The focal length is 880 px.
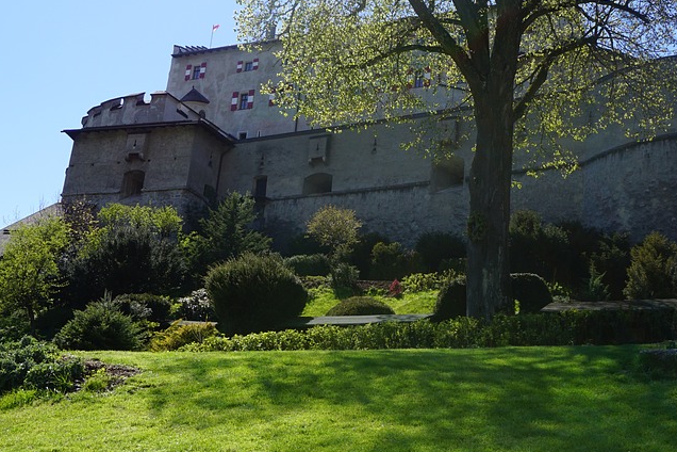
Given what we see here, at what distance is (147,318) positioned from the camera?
24328 millimetres

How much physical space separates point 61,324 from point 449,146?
459 inches

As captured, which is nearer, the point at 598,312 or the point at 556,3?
the point at 598,312

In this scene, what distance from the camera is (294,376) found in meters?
11.8

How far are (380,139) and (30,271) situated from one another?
24.3 m

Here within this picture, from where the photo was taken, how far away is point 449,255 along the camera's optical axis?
36128 millimetres

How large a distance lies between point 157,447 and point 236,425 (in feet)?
3.13

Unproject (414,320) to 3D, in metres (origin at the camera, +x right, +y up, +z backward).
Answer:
(1.72, -2.11, -19.73)

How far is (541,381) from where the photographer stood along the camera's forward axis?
34.4ft

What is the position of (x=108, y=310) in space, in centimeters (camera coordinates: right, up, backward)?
(-496, -182, -1970)

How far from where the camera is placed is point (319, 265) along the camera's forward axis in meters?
37.3

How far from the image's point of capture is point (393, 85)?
2121 cm

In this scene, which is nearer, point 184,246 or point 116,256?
point 116,256

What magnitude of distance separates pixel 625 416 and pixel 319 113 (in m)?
13.6

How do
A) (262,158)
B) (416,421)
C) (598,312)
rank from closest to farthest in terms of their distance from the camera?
(416,421), (598,312), (262,158)

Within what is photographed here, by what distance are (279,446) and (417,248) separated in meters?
28.2

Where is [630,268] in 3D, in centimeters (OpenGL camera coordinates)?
(967, -140, -2837)

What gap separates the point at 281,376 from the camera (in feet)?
38.7

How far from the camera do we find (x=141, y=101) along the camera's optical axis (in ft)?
164

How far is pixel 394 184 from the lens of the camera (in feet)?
140

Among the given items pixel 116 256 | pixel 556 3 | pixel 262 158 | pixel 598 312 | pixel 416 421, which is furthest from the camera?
pixel 262 158

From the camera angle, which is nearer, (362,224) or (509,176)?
(509,176)

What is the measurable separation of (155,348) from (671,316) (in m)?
10.8
